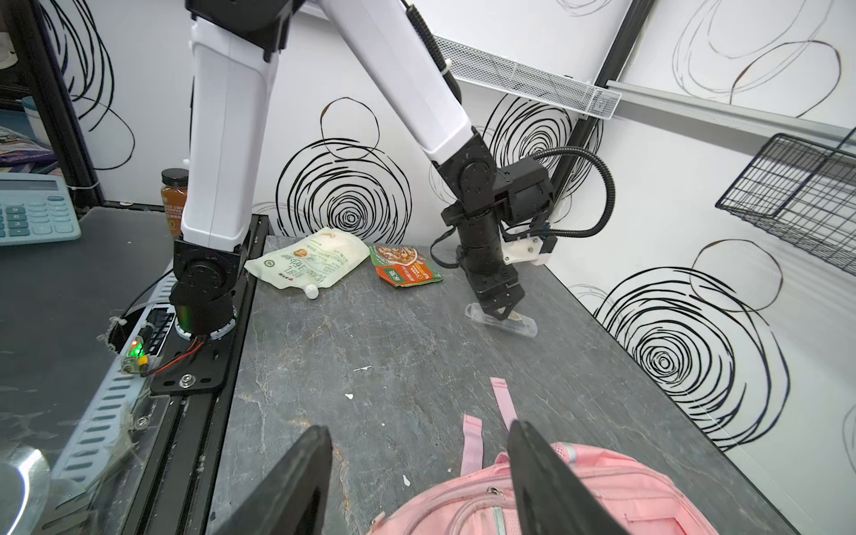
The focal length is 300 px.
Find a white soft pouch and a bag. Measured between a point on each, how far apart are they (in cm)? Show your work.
White soft pouch: pixel (313, 262), depth ≈ 58.0 cm
Bag: pixel (471, 506), depth ≈ 22.2 cm
Difference across the image ≈ 29.8 cm
Depth difference = 58.0 - 22.2 = 35.8 cm
Distance = √(difference across the image² + depth difference²) = √(29.8² + 35.8²) = 46.6 cm
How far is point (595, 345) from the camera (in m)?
0.610
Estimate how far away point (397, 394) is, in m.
0.413
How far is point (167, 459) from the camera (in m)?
0.300
